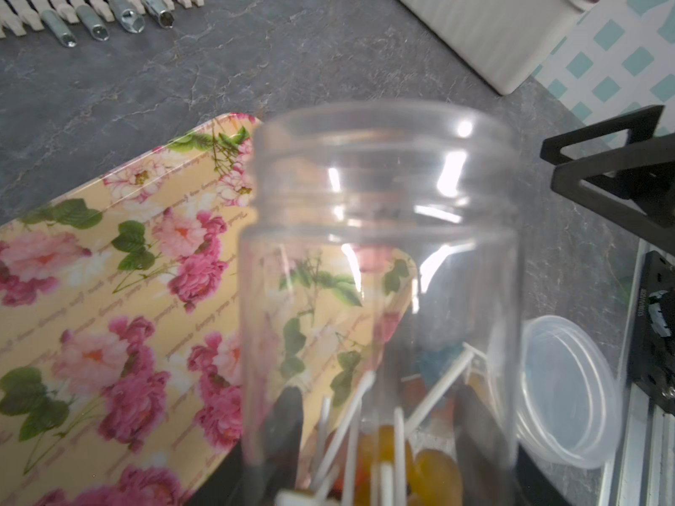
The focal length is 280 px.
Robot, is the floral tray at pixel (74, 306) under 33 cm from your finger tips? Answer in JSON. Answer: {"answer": true}
